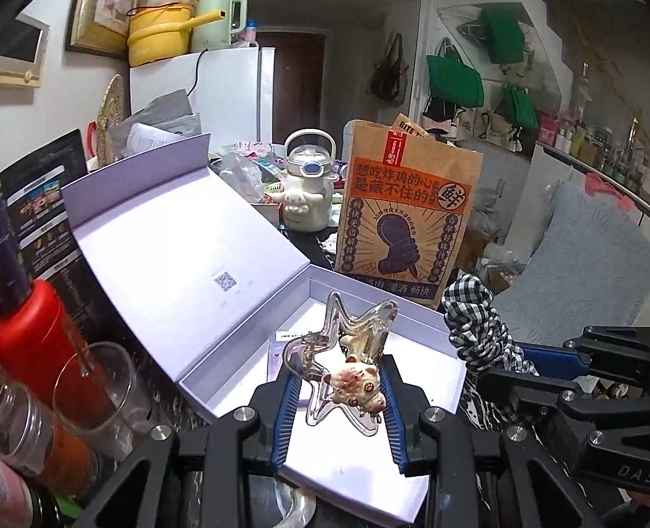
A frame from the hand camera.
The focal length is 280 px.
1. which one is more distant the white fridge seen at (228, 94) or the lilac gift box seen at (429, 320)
the white fridge
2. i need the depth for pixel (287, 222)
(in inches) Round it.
21 inches
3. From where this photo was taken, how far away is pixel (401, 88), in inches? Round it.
70 inches
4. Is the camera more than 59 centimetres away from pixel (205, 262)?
no
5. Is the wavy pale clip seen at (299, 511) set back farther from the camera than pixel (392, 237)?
no
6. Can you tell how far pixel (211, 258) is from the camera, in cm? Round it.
30 centimetres
